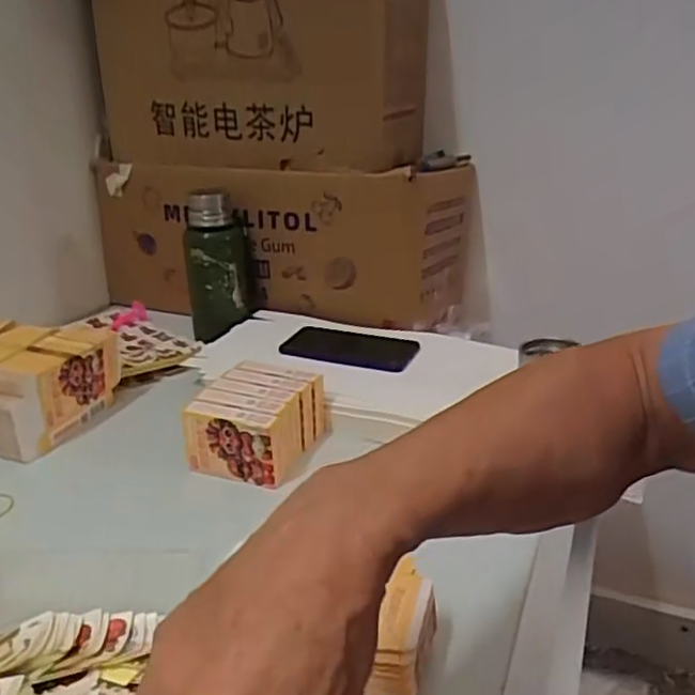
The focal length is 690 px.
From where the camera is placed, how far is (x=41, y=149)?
0.999 m

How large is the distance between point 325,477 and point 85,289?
3.182 feet

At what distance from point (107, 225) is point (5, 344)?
0.401m

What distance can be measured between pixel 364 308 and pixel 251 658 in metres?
1.032

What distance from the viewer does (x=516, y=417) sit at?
335mm

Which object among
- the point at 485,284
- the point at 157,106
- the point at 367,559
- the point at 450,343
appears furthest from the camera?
the point at 485,284

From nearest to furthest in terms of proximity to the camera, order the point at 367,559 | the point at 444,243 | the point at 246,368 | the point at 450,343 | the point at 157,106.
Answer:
the point at 367,559
the point at 246,368
the point at 450,343
the point at 157,106
the point at 444,243

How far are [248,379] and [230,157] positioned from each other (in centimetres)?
47.1

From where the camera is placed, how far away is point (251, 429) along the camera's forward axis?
60.7 centimetres

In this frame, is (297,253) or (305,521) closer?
(305,521)

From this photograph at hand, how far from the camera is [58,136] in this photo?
98.2cm

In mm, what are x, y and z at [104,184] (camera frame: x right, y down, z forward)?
(-366, -246, 1034)

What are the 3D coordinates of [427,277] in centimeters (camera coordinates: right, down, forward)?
(12.0, -10.6, 103.6)

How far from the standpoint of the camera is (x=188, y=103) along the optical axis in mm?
968

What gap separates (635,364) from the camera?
371mm

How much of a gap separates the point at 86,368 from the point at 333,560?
1.775ft

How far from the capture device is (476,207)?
1.151 m

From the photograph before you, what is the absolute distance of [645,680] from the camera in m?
1.262

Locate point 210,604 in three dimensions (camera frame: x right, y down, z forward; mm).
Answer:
(-53, 100, 267)

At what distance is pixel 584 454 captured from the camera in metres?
0.352

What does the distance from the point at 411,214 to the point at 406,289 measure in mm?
241

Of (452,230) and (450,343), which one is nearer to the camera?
(450,343)

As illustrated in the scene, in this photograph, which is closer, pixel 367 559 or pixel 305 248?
pixel 367 559
